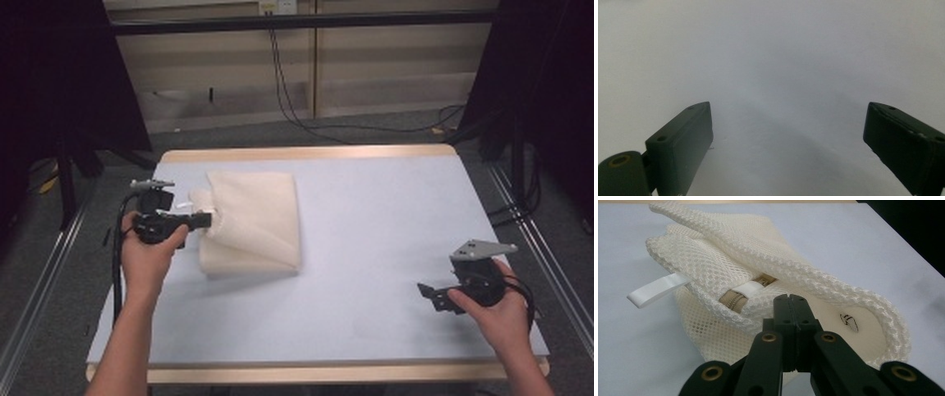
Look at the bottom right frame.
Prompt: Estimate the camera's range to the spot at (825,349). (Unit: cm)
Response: ~6.5 centimetres

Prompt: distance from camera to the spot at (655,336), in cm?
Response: ~19.6 centimetres

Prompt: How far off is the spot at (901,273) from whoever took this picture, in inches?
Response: ~16.7 inches

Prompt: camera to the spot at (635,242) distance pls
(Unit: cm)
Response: ~24.2 centimetres

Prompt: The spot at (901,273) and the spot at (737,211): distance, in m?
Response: ~0.404 metres

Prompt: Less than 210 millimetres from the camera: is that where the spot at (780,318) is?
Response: yes

